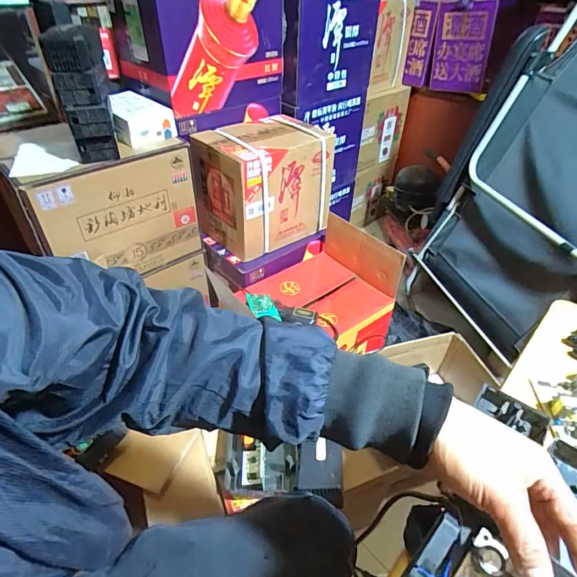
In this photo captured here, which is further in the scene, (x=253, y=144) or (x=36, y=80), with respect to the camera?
(x=36, y=80)

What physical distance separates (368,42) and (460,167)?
1.564 ft

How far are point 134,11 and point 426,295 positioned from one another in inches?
44.49

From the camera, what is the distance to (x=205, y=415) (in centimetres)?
32.9

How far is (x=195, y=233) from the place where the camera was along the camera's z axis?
1099mm

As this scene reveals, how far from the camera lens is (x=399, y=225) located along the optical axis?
5.218 ft

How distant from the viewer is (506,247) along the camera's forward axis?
1039 mm

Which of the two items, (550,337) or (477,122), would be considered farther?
(477,122)

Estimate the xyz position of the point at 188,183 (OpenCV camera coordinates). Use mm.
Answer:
(-255, -266, 1013)

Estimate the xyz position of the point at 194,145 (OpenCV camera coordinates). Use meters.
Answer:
(-0.238, -0.362, 1.006)

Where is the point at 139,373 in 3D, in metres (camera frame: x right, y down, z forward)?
(-0.113, 0.065, 0.301)

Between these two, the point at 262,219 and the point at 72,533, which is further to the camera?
the point at 262,219

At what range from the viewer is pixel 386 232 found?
5.258ft

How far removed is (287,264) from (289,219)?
128 millimetres

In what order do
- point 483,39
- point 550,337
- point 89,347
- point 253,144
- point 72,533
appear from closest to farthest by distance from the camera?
point 89,347 < point 72,533 < point 550,337 < point 253,144 < point 483,39

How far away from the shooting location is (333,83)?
3.989ft

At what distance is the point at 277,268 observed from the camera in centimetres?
112.9

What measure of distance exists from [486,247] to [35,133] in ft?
3.94

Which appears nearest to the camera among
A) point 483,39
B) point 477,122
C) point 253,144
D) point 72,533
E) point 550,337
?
point 72,533

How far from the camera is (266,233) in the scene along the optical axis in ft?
3.52

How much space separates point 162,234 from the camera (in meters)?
1.04

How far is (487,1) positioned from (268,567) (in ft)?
5.38
